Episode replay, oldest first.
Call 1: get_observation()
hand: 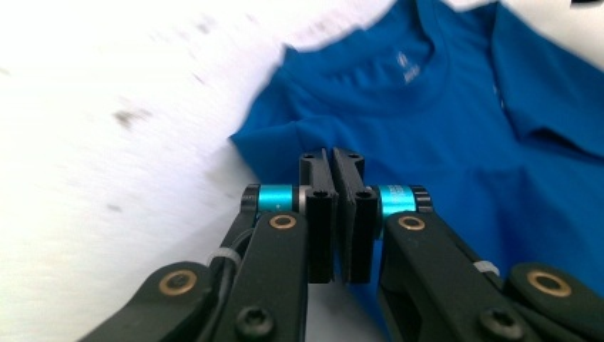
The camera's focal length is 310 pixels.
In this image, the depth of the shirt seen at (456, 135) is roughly seventeen centimetres.
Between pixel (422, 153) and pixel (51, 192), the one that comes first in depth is pixel (51, 192).
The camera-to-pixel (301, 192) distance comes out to nine centimetres.
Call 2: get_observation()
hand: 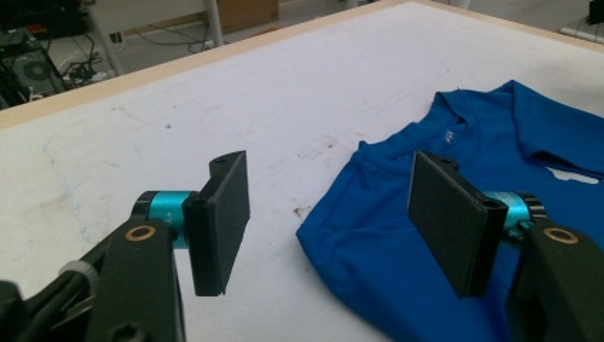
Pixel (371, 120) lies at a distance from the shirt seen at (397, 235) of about thirteen centimetres.
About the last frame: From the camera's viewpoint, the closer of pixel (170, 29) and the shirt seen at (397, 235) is the shirt seen at (397, 235).
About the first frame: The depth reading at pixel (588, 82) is twenty-two centimetres.
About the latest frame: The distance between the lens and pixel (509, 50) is forty-two centimetres.
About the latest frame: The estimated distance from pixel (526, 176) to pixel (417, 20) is thirty-seven centimetres.
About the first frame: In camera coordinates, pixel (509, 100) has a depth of twenty centimetres.
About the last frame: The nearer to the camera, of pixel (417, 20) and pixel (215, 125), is pixel (215, 125).
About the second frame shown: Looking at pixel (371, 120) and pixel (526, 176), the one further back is pixel (371, 120).
